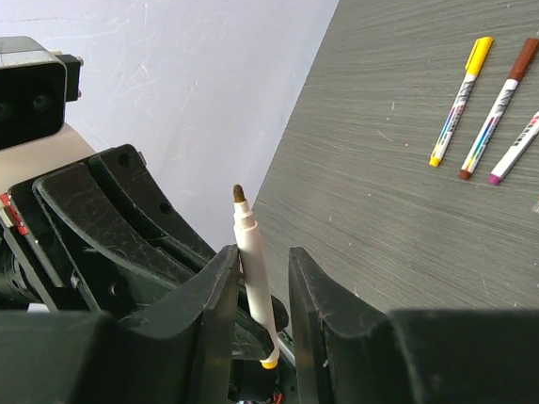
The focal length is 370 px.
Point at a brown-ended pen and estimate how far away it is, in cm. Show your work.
Location: (531, 45)
Edges: (461, 178), (535, 38)
Size in the image = √((535 - 461)² + (178 - 38)²) = 158 px
Actual size ≈ 13.9 cm
Depth = focal length · actual size / size in the image = 370 · 13.9 / 158 = 32.6 cm
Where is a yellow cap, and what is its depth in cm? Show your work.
Location: (482, 47)
Edges: (470, 73), (486, 36)
Size in the image = √((486 - 470)² + (73 - 36)²) = 40 px
Actual size ≈ 4.0 cm
Depth = focal length · actual size / size in the image = 370 · 4.0 / 40 = 37.0 cm
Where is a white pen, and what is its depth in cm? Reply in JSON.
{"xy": [249, 240], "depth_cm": 13.6}
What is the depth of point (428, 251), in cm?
36.8
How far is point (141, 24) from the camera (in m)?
0.588
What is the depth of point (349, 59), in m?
0.579
